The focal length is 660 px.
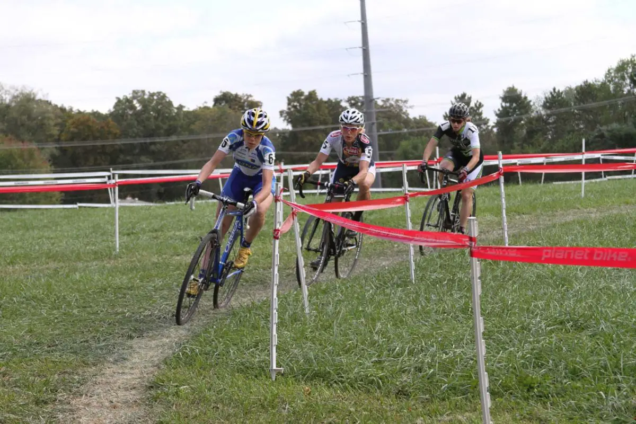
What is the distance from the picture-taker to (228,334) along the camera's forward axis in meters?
6.00

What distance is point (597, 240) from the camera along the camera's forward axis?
893cm

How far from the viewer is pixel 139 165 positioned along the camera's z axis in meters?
60.5

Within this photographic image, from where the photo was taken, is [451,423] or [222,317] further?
[222,317]

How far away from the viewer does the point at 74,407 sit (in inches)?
187

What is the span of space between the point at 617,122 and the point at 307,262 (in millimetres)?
56618

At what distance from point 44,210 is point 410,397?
65.7ft

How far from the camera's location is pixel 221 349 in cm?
562

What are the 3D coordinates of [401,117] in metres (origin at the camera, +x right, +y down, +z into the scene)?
(9.55, -10.76, 75.38)

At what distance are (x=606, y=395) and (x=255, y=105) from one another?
236ft

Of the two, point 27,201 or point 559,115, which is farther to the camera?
point 559,115

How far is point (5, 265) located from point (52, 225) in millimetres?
6327

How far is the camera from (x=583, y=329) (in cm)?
526

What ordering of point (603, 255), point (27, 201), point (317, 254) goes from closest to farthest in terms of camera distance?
point (603, 255)
point (317, 254)
point (27, 201)

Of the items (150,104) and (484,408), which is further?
(150,104)

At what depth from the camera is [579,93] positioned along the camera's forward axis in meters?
65.4

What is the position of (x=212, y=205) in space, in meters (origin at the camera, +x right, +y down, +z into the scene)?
(-3.19, -0.18, 19.91)

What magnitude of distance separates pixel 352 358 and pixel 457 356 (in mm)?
787

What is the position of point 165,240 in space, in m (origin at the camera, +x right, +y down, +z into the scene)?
(-3.06, 0.57, 13.18)

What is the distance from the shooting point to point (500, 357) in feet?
15.5

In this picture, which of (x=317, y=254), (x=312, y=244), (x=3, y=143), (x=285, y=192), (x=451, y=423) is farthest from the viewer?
(x=3, y=143)

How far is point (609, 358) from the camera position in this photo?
14.9 feet

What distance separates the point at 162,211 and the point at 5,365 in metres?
13.6
